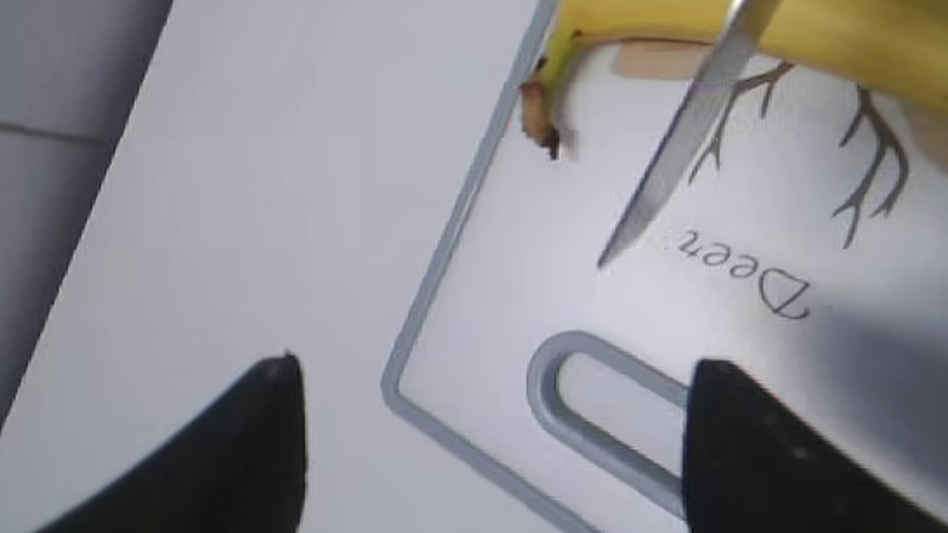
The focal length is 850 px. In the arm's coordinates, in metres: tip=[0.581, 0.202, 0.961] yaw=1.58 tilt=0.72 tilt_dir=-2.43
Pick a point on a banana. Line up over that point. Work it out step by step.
Banana: at (910, 39)
Going straight down, the gripper lands at: (767, 379)
Offset right in the picture: about 0.050 m
Offset up in the picture: about 0.098 m
Picture right, in the arm's axes = (cos(yaw), sin(yaw)) = (cos(1.58), sin(1.58)) = (-0.009, 1.000)
Picture up, in the arm's axes = (-sin(yaw), cos(yaw)) = (-1.000, -0.009)
Move = offset right * picture right + offset up * picture up = 0.050 * (-0.009, 1.000) + 0.098 * (-1.000, -0.009) = (-0.098, 0.049) m
Goal = tip + move = (0.581, 0.202) + (-0.098, 0.049) = (0.483, 0.251) m
Length of the move = sqrt((-0.098)^2 + 0.049^2) = 0.110 m
Lined up to begin with (within 0.02 m)? 0.110 >= 0.02, so no
